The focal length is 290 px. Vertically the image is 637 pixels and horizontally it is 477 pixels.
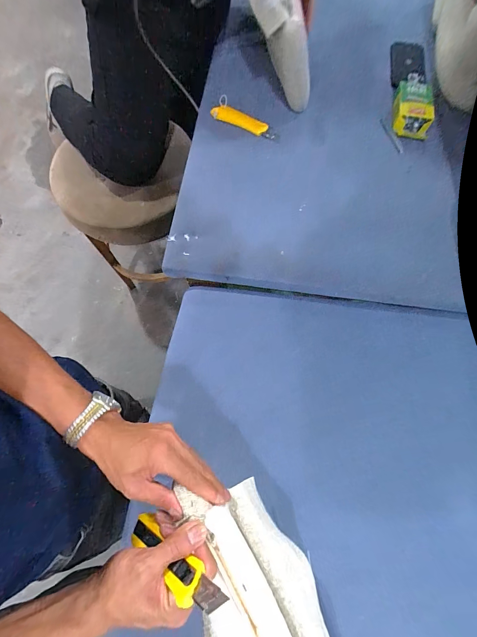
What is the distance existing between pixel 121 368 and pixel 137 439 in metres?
1.02

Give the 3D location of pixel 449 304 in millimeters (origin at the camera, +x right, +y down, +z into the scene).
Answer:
(409, -26, 561)

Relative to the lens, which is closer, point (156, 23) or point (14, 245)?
point (156, 23)

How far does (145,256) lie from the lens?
1.41 meters

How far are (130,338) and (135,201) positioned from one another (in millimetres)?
676

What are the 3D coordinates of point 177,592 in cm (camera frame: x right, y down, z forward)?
(-5.3, 23.9, 25.3)

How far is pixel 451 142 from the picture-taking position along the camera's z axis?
62.6 cm

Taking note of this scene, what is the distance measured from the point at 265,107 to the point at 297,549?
825 millimetres

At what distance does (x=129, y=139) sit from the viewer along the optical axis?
1.01 metres

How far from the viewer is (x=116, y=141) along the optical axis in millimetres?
1034

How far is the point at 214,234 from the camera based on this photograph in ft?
1.91

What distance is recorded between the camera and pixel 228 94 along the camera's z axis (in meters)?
0.67

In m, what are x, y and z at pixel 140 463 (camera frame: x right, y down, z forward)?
(-0.102, 0.151, 0.302)

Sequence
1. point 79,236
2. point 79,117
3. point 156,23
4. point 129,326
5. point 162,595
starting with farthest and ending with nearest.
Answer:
point 79,236 > point 129,326 > point 79,117 > point 156,23 > point 162,595

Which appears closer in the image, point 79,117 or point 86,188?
point 86,188

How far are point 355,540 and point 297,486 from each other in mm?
119

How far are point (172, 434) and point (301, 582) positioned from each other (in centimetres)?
22.5

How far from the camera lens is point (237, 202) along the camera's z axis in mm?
594

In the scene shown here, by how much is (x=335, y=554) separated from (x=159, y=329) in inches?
41.16

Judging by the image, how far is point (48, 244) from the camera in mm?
1484

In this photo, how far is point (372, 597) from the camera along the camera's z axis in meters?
0.44

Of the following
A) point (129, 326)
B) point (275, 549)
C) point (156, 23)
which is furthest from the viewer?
point (129, 326)

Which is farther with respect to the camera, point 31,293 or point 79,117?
point 31,293
